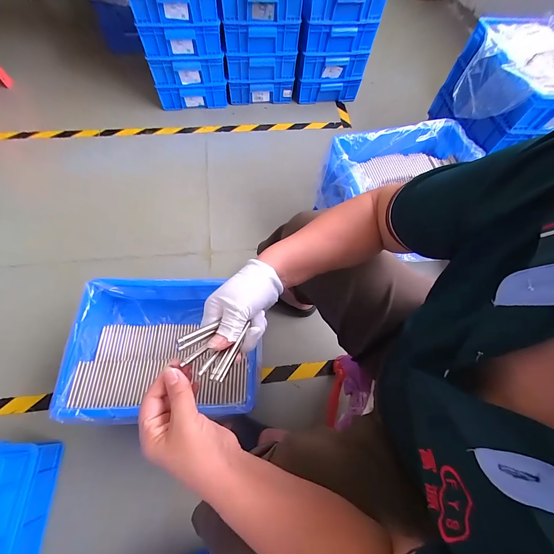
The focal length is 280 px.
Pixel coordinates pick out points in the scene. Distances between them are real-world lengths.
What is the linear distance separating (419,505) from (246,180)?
1.171 meters

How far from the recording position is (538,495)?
0.138 meters

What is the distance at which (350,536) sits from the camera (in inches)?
10.01

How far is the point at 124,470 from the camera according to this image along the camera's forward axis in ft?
2.669

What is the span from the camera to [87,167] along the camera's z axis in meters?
1.182

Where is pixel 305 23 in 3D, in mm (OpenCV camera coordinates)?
(104, -934, 1015)

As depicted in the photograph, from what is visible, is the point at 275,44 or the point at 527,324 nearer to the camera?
the point at 527,324

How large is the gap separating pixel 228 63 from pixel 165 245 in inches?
29.77

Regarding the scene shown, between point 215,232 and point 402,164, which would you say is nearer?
point 402,164

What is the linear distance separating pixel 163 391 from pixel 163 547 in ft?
2.540

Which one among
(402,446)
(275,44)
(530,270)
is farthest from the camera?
(275,44)

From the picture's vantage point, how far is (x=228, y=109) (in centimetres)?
123.9

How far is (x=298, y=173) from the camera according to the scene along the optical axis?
1225mm

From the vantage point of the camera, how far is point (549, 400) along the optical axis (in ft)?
0.553

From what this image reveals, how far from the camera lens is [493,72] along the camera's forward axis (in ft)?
2.578

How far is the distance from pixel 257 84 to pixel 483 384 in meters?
1.344

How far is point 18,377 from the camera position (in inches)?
30.69

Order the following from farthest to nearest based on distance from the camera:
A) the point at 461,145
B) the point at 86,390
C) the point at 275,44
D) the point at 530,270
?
1. the point at 275,44
2. the point at 461,145
3. the point at 86,390
4. the point at 530,270

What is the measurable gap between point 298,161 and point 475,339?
1.150 m

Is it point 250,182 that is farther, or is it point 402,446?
point 250,182

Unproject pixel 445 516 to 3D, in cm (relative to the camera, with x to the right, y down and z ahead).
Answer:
(12.8, 18.3, 21.0)

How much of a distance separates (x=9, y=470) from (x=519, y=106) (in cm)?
149.6

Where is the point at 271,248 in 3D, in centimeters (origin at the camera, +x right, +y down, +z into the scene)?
(-0.7, -3.7, 35.3)
